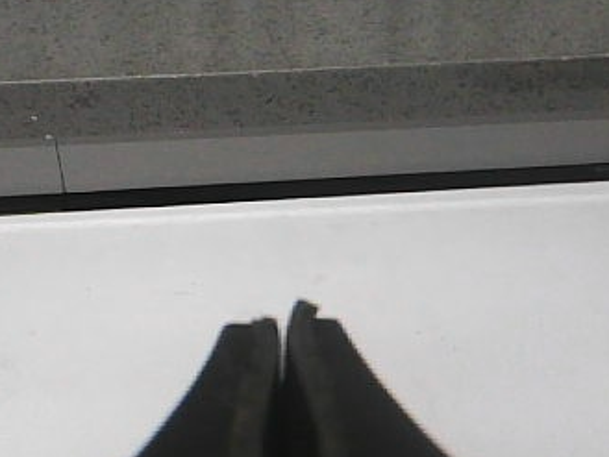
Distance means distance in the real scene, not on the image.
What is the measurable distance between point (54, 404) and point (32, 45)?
246mm

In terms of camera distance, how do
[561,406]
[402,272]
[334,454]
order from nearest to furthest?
[334,454]
[561,406]
[402,272]

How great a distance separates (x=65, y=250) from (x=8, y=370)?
103 millimetres

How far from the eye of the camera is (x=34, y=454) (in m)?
0.430

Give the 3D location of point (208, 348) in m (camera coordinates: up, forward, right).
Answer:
(-0.064, 0.487, -0.051)

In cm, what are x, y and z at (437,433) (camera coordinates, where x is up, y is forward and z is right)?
(-9.7, 44.1, 6.3)

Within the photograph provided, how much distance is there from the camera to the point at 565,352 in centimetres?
48.6

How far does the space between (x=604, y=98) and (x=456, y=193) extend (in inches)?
4.35

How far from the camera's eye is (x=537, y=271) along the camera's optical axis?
54.1 centimetres

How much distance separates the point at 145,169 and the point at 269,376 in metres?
0.490

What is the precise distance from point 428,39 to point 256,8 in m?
0.128

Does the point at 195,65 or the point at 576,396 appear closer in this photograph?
the point at 576,396

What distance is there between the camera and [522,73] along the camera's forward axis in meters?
0.561

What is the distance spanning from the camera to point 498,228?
0.577 metres

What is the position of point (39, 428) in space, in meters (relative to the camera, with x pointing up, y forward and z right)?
(-0.096, 0.443, -0.128)

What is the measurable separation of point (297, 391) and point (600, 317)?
1.433ft

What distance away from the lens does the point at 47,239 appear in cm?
56.6

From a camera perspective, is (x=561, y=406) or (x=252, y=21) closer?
(x=561, y=406)

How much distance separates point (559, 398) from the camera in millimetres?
459

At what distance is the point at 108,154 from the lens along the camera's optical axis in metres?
0.574

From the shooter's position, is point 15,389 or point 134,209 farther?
point 134,209

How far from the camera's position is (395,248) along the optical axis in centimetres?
56.0

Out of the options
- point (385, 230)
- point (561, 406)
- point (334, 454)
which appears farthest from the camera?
point (385, 230)
